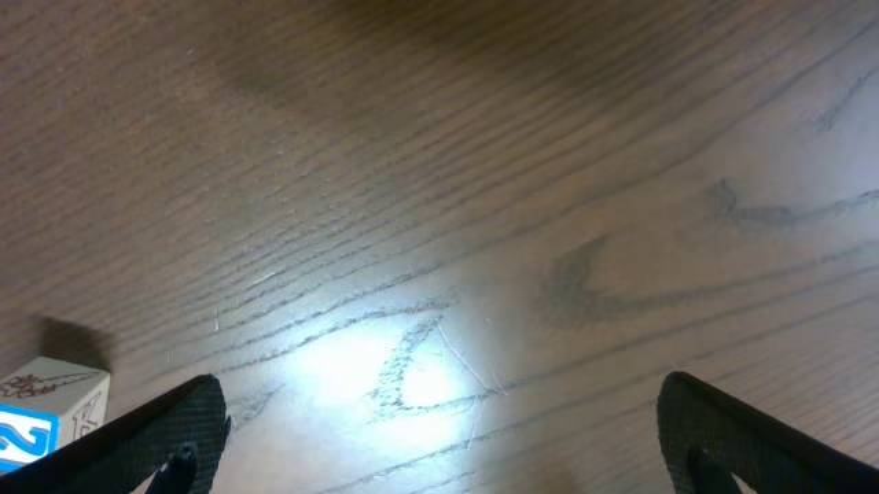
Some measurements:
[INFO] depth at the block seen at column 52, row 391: 0.170 m.
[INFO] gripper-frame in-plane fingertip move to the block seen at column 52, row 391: 0.148 m left / 0.051 m down.
